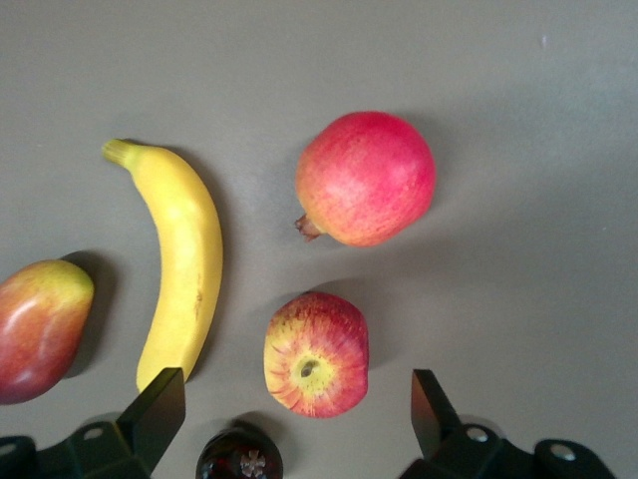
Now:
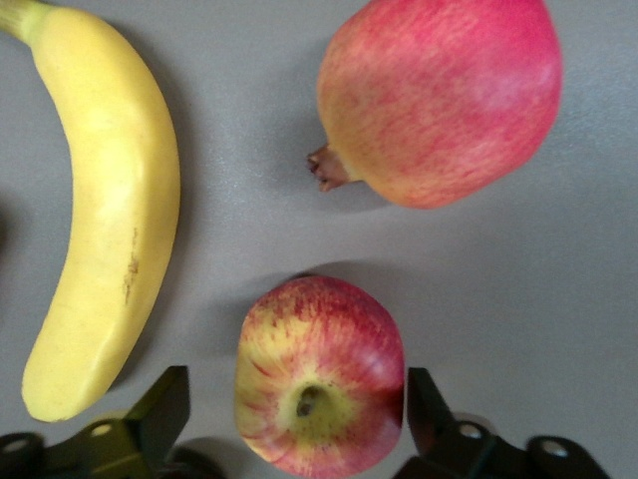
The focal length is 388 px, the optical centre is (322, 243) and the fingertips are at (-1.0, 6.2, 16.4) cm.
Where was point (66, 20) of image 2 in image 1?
[152, 157]
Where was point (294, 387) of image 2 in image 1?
[298, 359]
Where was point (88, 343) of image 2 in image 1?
[175, 346]
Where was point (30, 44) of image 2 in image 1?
[130, 170]
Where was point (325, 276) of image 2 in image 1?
[319, 292]
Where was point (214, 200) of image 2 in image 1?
[245, 248]
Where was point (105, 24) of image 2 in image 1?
[172, 155]
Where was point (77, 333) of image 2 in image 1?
[168, 341]
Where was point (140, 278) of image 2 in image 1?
[203, 304]
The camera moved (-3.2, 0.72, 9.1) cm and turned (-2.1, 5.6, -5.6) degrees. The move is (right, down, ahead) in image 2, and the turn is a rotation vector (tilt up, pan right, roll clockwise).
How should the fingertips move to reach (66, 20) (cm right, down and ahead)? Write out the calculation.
Same point in image 1: (152, 157)
Lens distortion: small
With the camera's turn undone = (152, 157) rotated by (2.1, -5.6, 5.6) degrees = (113, 118)
Parallax in y = 118 − 20 = 98 px
Pixels from centre = 118 − 243 = -125 px
Depth = (focal length × move down − pixels from centre × move ahead) / parallax = (388 × 0.72 − (-125) × 9.1) / 98 = (279.36 − (-1137.5)) / 98 = 1416.86 / 98 = 14.5 cm
Right of the camera = (x − centre x) × depth / focal length = (66 − 322) × 14.5 / 388 = -9.6 cm
Down from the camera = (y − centre y) × depth / focal length = (20 − 243) × 14.5 / 388 = -8.3 cm
Offset = (right, down, depth) − fingertips = (-9.6, -8.3, 14.5) − (-1.0, 6.2, 16.4) = (-8.6, -14.5, -1.9) cm
Between the fingers? no
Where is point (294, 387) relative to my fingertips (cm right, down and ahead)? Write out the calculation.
Same point in image 1: (298, 359)
Lens distortion: small
With the camera's turn undone = (298, 359) rotated by (2.1, -5.6, 5.6) degrees = (249, 340)
Parallax in y = 340 − 387 = -47 px
Pixels from centre = 340 − 243 = 97 px
Depth = (focal length × move down − pixels from centre × move ahead) / parallax = (388 × 0.72 − 97 × 9.1) / (-47) = (279.36 − 882.7) / (-47) = -603.34 / (-47) = 12.8 cm
Right of the camera = (x − centre x) × depth / focal length = (294 − 322) × 12.8 / 388 = -0.9 cm
Down from the camera = (y − centre y) × depth / focal length = (387 − 243) × 12.8 / 388 = 4.8 cm
Offset = (right, down, depth) − fingertips = (-0.9, 4.8, 12.8) − (-1.0, 6.2, 16.4) = (0.1, -1.4, -3.6) cm
Between the fingers? maybe
